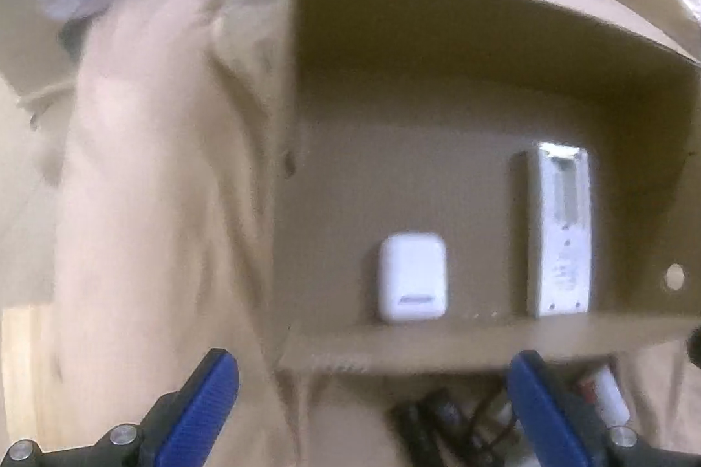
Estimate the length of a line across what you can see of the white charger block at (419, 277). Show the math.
Physical size ~ 4.2 cm
Endpoints: (378, 277), (447, 277)
Size in pixels = 447 - 378 = 69 px
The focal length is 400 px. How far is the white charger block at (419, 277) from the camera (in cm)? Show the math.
Distance from the camera = focal length * physical size / size in pixels = 400 * 4.2 / 69 = 24.3 cm
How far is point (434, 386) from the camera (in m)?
0.238
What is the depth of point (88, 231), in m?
0.240
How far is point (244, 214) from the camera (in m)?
0.256
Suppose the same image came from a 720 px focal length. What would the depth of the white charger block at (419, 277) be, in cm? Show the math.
Distance from the camera = focal length * physical size / size in pixels = 720 * 4.2 / 69 = 43.8 cm
